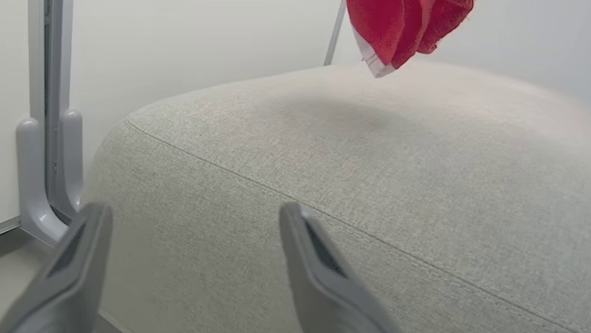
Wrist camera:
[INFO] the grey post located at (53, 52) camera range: 24.0 in.
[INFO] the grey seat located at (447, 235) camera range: 13.0 in.
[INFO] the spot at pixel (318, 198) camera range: 13.8 in.
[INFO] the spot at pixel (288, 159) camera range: 15.0 in.
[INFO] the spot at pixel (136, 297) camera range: 16.7 in.
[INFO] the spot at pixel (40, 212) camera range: 26.0 in.
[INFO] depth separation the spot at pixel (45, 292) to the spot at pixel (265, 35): 42.1 in.
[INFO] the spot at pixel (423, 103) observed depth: 22.3 in.
